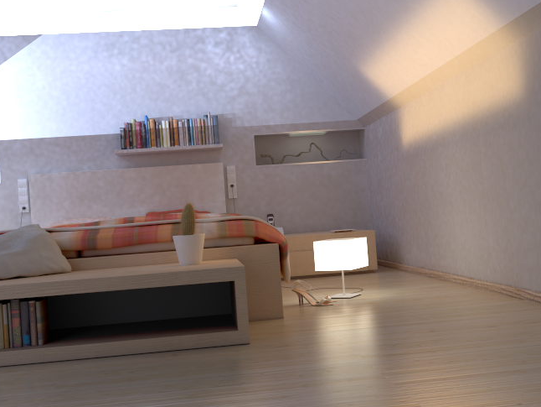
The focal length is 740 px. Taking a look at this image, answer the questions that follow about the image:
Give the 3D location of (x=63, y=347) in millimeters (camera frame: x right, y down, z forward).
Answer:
(-789, 548, 2848)

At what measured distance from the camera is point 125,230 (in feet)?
12.1

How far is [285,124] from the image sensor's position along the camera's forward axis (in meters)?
6.66

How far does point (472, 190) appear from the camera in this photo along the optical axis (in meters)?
4.21

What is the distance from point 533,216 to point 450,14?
1118 mm

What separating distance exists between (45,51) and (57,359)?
4253 mm

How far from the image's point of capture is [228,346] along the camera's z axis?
2891mm

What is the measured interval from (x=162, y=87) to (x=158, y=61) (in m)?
0.23

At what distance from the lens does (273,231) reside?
12.2 feet

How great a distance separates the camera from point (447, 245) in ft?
15.4

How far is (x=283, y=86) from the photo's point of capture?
667cm

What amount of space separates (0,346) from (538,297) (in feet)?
7.72

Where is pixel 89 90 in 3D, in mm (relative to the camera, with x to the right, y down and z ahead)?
(-1580, -986, 6501)

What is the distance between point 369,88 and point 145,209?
2.18 meters

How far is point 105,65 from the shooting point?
21.4 feet

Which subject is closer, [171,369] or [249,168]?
[171,369]

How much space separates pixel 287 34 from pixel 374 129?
1.09 metres

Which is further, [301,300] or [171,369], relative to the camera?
[301,300]

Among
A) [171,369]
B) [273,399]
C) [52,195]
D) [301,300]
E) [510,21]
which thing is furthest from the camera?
[52,195]

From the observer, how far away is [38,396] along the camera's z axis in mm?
2270

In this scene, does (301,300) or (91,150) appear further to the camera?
(91,150)

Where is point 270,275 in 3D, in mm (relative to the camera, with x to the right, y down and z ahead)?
(2, 346, 3577)

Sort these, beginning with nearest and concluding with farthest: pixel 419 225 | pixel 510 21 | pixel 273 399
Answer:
pixel 273 399
pixel 510 21
pixel 419 225
